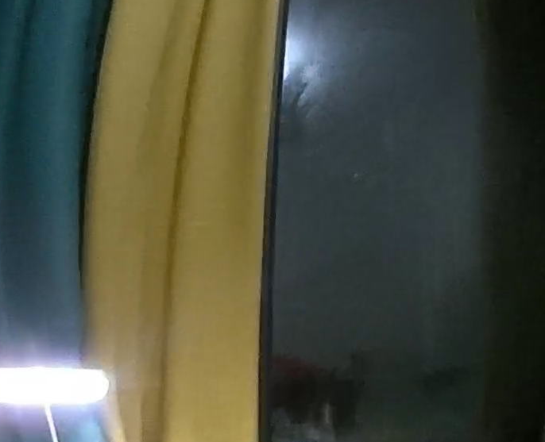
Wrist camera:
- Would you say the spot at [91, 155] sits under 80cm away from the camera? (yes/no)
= yes
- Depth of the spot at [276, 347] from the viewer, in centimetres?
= 76.9
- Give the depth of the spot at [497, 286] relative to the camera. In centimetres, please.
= 82.1
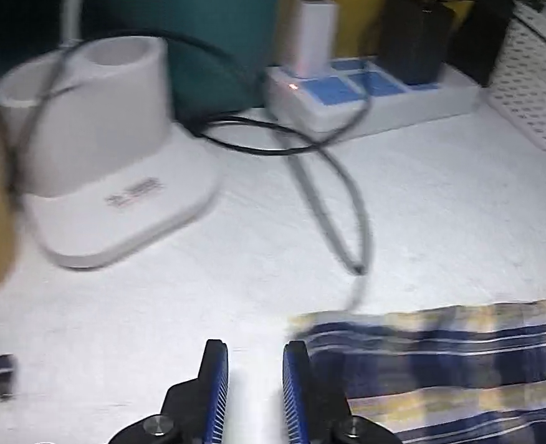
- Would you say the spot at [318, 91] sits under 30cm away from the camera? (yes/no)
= yes
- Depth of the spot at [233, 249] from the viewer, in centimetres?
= 17.9
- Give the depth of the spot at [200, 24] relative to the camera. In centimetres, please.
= 17.4
